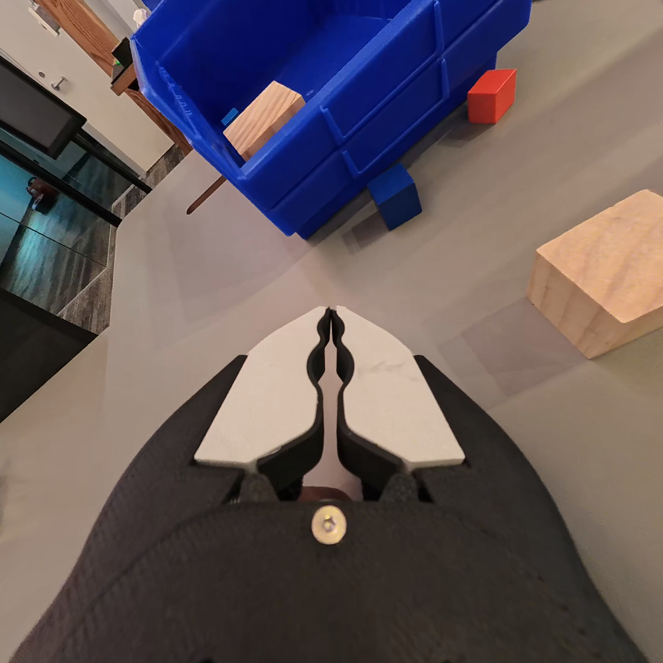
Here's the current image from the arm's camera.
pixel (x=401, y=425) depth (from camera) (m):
0.071
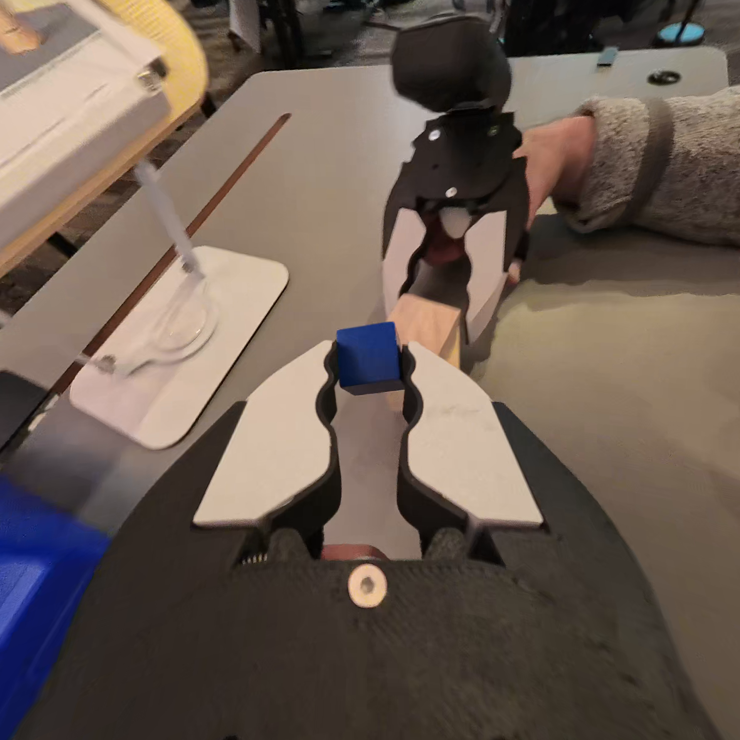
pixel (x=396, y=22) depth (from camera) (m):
2.583
